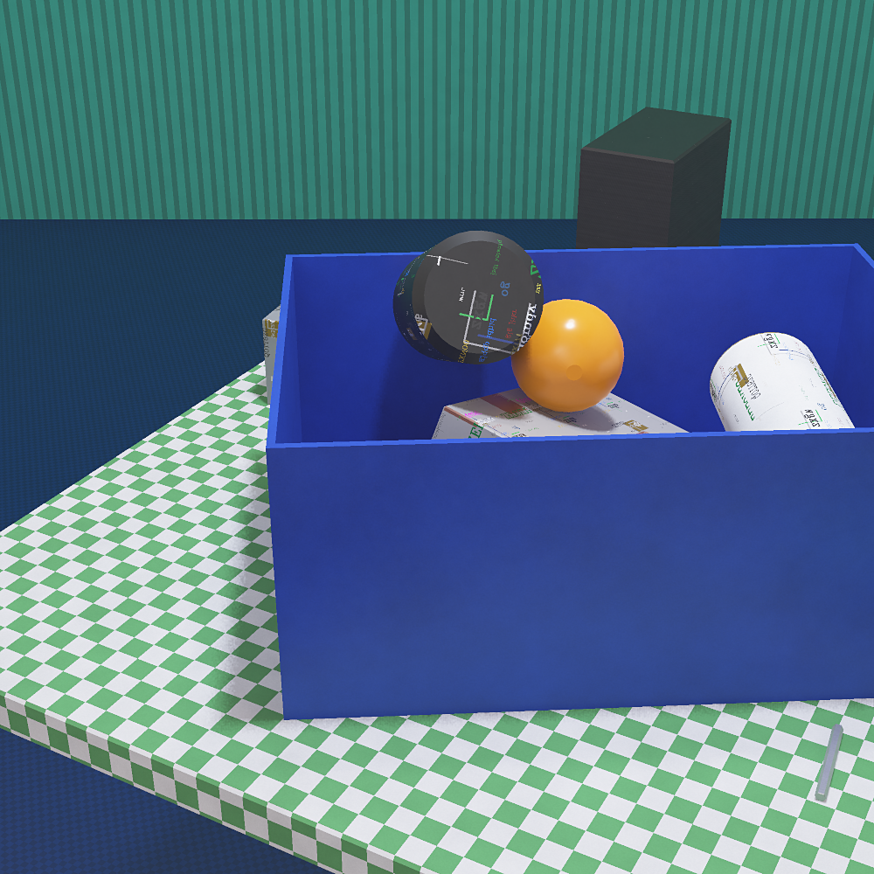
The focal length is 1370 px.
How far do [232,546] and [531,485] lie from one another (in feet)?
0.933

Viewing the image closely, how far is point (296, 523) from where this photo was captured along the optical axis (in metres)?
0.691

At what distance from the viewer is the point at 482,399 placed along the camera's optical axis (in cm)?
79.5

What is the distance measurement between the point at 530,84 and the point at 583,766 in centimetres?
305.4

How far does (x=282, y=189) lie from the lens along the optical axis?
3.698 meters

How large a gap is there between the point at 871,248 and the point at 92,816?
2.568m

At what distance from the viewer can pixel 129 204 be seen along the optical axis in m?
3.716

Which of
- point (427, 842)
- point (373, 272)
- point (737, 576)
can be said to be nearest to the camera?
point (427, 842)

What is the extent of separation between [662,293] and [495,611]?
0.298 meters

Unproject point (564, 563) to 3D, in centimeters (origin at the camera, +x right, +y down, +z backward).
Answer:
(6.6, 6.5, -71.2)

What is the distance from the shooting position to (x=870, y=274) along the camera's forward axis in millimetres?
882

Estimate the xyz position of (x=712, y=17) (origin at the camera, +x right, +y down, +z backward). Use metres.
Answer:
(0.701, -1.065, -3.490)

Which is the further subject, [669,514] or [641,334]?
[641,334]

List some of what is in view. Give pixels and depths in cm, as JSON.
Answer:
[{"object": "jar", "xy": [469, 299], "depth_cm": 74.4}]

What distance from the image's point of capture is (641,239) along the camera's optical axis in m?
2.318

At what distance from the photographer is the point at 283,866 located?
1687 millimetres

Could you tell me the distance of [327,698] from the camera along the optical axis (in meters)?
0.745

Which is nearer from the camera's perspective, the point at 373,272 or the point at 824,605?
the point at 824,605
